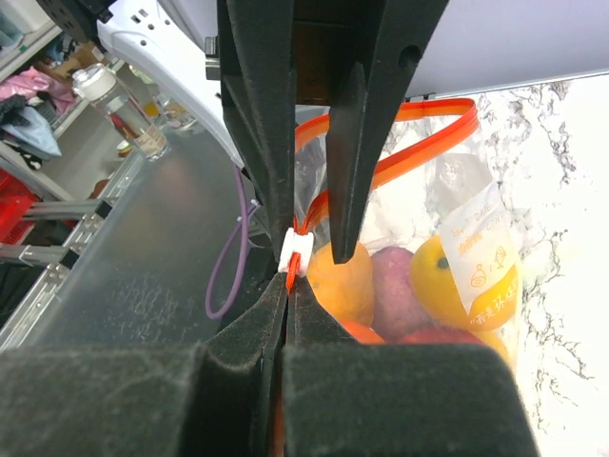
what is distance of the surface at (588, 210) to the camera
It's about 38.0 cm away.
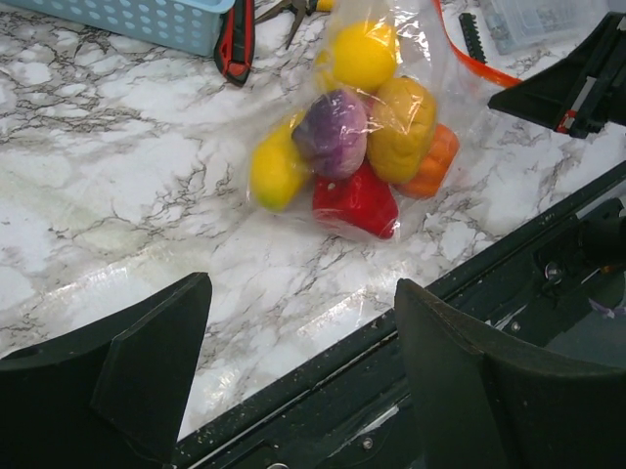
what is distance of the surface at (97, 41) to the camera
It's about 36.7 cm away.
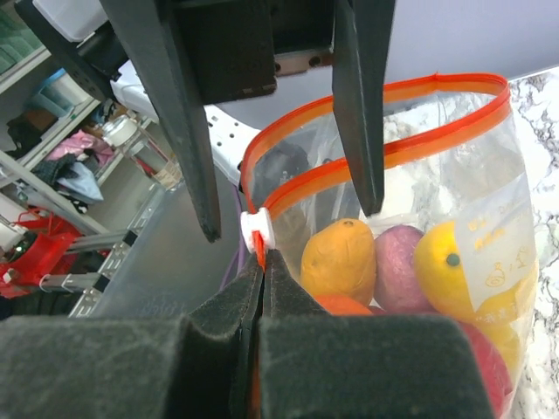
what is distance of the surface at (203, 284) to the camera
It's about 55.6 cm away.
